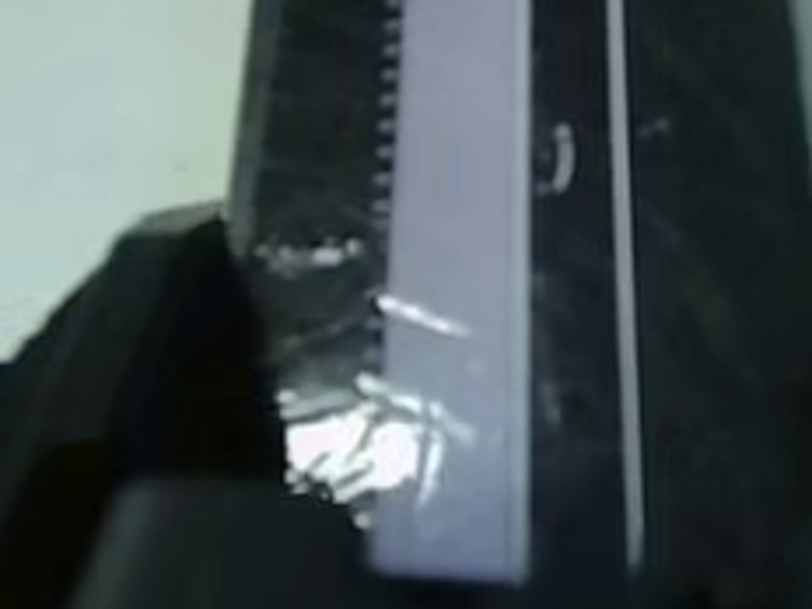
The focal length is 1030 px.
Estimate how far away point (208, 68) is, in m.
0.13
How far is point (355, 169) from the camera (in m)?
0.10
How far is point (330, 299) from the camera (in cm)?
9.1
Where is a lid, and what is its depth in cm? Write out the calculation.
Position in the image: (526, 103)
Edges: (228, 219), (805, 149)
Span in pixels = sqrt((805 - 228)^2 + (219 - 149)^2) = 581 px
Physical span ≈ 5.3 cm
Distance from the camera = focal length * physical span / span in pixels = 1030 * 5.3 / 581 = 9.4 cm
